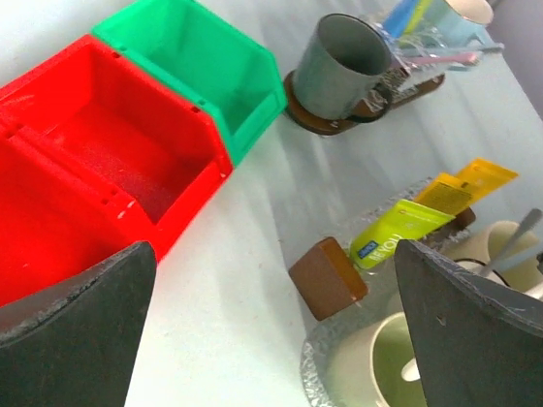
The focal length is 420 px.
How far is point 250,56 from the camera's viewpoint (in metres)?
0.453

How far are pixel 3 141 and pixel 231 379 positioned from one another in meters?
0.263

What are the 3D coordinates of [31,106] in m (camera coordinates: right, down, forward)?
(-0.207, -0.084, 0.361)

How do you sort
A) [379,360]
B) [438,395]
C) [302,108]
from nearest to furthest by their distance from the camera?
[438,395] → [379,360] → [302,108]

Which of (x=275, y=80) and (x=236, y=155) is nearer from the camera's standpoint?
(x=236, y=155)

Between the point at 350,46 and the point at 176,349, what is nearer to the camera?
the point at 176,349

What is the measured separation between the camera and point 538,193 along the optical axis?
619mm

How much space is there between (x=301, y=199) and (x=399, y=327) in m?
0.177

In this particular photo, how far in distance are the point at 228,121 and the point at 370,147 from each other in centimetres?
19.2

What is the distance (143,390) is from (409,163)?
0.417m

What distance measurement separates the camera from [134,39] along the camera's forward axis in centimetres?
43.5

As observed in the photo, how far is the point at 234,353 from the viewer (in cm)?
37.0

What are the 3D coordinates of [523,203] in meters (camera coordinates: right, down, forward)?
(0.366, 0.001, 0.596)

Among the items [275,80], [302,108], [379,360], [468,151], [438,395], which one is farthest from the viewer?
[468,151]

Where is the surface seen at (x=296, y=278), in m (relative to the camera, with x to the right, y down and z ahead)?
(0.025, 0.074, 0.414)

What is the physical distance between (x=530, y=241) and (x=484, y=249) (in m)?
0.069

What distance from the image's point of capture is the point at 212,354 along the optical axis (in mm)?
364

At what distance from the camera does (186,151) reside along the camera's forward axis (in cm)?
41.8

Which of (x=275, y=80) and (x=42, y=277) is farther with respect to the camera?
(x=275, y=80)

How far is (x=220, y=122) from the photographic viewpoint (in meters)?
0.390

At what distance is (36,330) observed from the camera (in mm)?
78

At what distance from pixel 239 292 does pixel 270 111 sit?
20.1 centimetres

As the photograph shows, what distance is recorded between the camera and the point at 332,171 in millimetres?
506
